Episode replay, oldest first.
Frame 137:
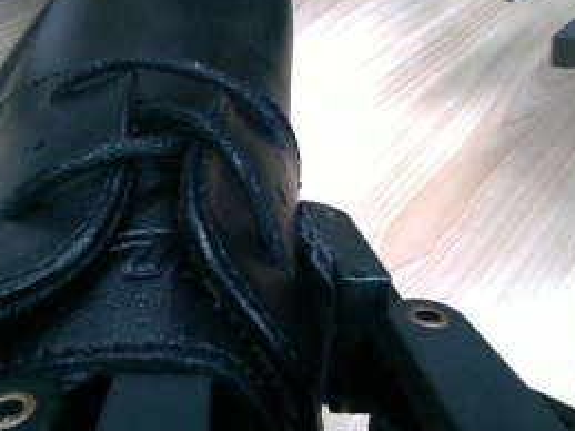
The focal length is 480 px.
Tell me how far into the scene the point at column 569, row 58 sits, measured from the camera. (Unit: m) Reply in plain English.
That's 0.217 metres.
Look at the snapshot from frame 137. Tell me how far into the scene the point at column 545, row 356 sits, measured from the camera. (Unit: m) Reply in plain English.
0.235 metres or so.
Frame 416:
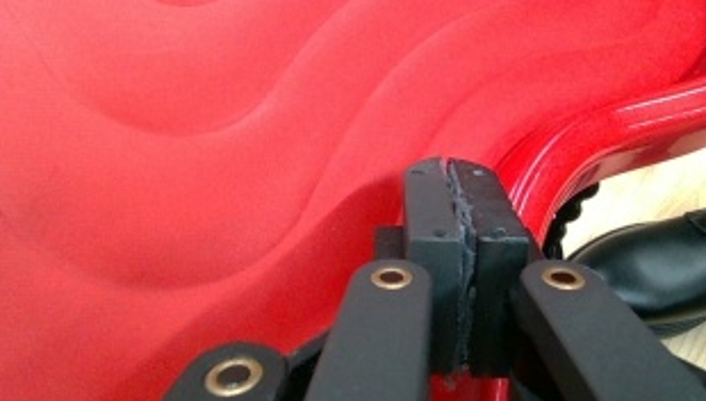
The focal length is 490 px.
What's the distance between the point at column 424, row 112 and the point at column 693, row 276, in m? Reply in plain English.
Straight line: 0.350 metres.
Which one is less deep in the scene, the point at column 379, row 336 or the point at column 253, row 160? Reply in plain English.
The point at column 379, row 336 is in front.
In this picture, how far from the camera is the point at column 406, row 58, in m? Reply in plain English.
Estimated at 0.146 metres.
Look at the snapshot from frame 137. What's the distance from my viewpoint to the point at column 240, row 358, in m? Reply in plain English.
Looks like 0.067 metres.
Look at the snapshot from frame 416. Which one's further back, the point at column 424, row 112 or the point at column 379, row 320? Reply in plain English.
I'd go with the point at column 424, row 112.
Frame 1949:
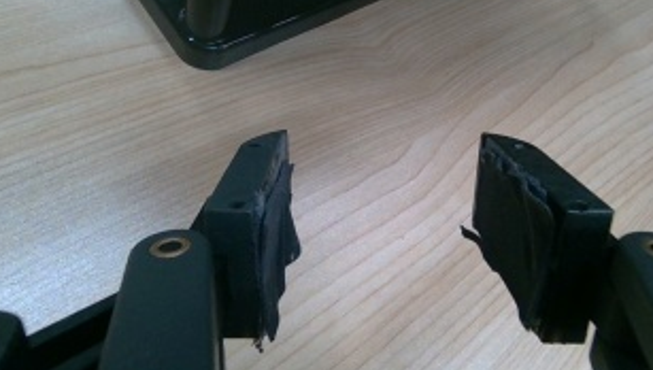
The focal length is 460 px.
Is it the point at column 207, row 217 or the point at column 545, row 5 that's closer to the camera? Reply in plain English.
I'd say the point at column 207, row 217.
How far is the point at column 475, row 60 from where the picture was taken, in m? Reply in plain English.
Close to 0.228 metres.
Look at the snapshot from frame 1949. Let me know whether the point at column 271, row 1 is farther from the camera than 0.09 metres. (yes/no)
yes
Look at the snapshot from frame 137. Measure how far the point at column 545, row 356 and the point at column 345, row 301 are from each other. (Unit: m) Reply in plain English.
Straight line: 0.195 metres.
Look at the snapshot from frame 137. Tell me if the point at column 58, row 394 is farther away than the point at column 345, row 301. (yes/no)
no
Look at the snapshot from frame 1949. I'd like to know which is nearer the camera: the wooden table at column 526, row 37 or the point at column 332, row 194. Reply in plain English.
The closer one is the point at column 332, row 194.
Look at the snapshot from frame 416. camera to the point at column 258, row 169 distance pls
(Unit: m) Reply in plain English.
About 0.126 metres from the camera.
